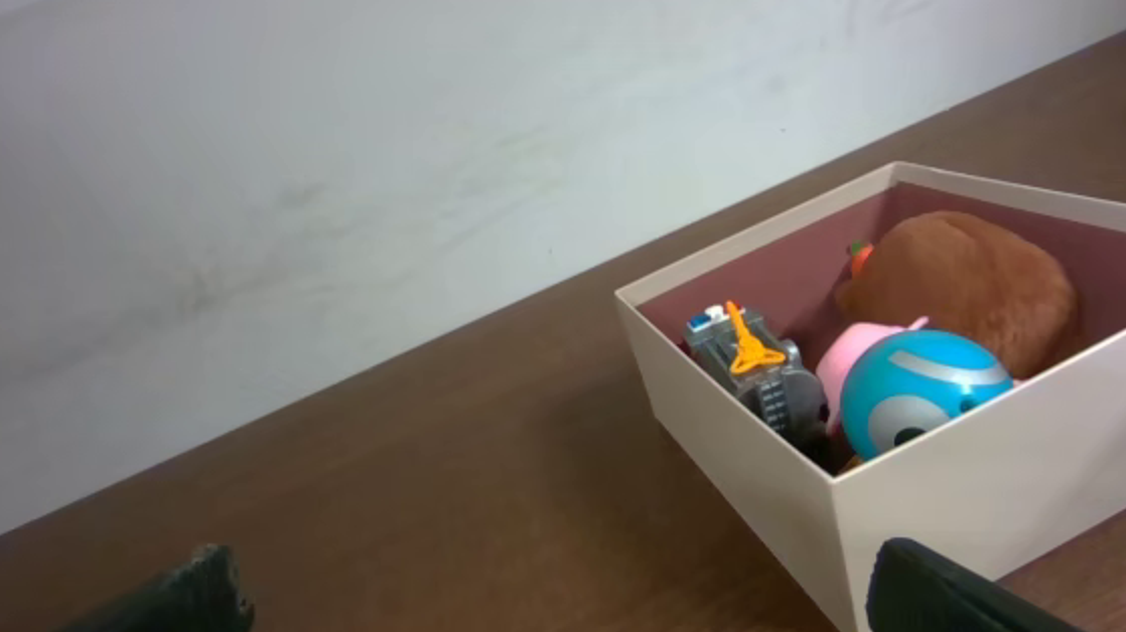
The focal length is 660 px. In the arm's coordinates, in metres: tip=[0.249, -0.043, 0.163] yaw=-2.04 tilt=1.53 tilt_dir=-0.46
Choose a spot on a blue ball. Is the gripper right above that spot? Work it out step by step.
Blue ball: pixel (927, 375)
Spot straight below the gripper: below the image
Error right in the image ≈ 0.112 m
Error up in the image ≈ 0.140 m
Image right, in the arm's axes = (cos(yaw), sin(yaw)) = (cos(-2.04), sin(-2.04)) = (-0.452, -0.892)
Image up, in the arm's axes = (-sin(yaw), cos(yaw)) = (0.892, -0.452)
Move = error right × image right + error up × image up = 0.112 × (-0.452, -0.892) + 0.140 × (0.892, -0.452) = (0.074, -0.163) m
Target = tip + move = (0.249, -0.043) + (0.074, -0.163) = (0.323, -0.206) m
Length of the move = √(0.074² + (-0.163)²) = 0.179 m
Lined up (within 0.02 m)? 0.179 ≥ 0.02, so no
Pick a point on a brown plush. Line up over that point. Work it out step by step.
Brown plush: pixel (953, 272)
Spot straight below the gripper: below the image
Error right in the image ≈ 0.159 m
Error up in the image ≈ 0.214 m
Image right, in the arm's axes = (cos(yaw), sin(yaw)) = (cos(-2.04), sin(-2.04)) = (-0.452, -0.892)
Image up, in the arm's axes = (-sin(yaw), cos(yaw)) = (0.892, -0.452)
Move = error right × image right + error up × image up = 0.159 × (-0.452, -0.892) + 0.214 × (0.892, -0.452) = (0.119, -0.239) m
Target = tip + move = (0.249, -0.043) + (0.119, -0.239) = (0.368, -0.282) m
Length of the move = √(0.119² + (-0.239)²) = 0.267 m
Lined up already (within 0.02 m)? 0.267 ≥ 0.02, so no
